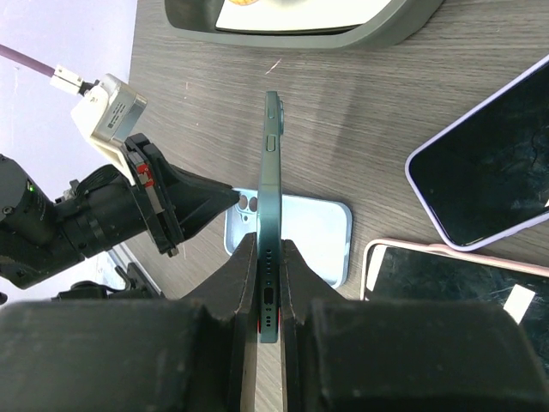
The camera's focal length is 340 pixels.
Estimate how far the spot at pixel column 156, row 226 lies from the spot at pixel column 466, row 178 in the physical scene.
(A) 97 cm
(B) 60 cm
(C) 24 cm
(D) 38 cm
=> (C) 24 cm
How far is the spot at pixel column 530, row 197 from the spot at pixel column 245, row 263?
(A) 17 cm
(B) 3 cm
(C) 10 cm
(D) 6 cm
=> (A) 17 cm
From the camera, how far is the spot at pixel column 82, row 21?
(A) 62 cm
(B) 96 cm
(C) 148 cm
=> (A) 62 cm
Give me the range from the camera to the spot at pixel column 466, row 178.
(A) 21 cm
(B) 44 cm
=> (A) 21 cm
Give me the depth of the spot at pixel column 370, row 54.
(A) 27 cm
(B) 4 cm
(C) 14 cm
(D) 8 cm
=> (A) 27 cm
Relative to the camera, is the spot at pixel column 156, row 226 nearer than the spot at pixel column 98, row 288?
(A) Yes
(B) No
=> (A) Yes
the camera and the spot at pixel column 530, row 197 more than 10 cm apart?
(A) No
(B) Yes
=> (B) Yes
How much distance separates the camera from the spot at pixel column 245, row 263?
(A) 15 cm
(B) 11 cm
=> (B) 11 cm
